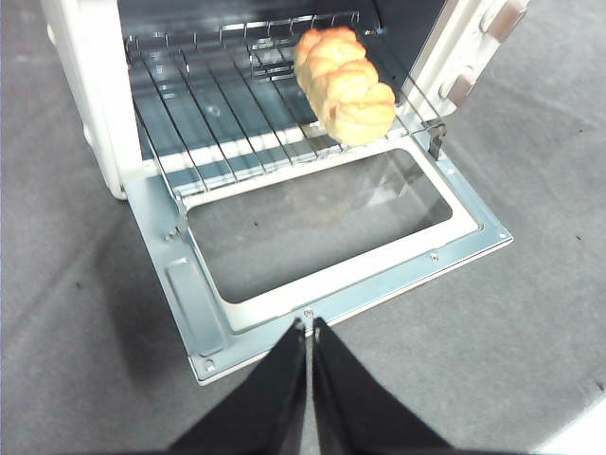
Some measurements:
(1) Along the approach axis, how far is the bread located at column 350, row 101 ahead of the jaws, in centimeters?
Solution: 23.4cm
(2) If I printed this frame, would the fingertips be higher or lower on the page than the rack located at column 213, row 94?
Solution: lower
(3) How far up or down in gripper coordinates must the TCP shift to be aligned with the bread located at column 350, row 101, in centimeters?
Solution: up: 4.6cm
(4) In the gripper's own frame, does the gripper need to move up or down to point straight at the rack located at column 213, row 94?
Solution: up
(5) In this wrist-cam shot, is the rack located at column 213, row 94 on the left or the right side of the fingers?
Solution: left
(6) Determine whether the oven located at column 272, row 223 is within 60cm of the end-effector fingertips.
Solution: yep
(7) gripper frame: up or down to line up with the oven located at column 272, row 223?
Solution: down
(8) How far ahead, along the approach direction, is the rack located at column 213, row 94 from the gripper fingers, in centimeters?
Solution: 33.2cm
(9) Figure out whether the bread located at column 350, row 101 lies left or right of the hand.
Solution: right
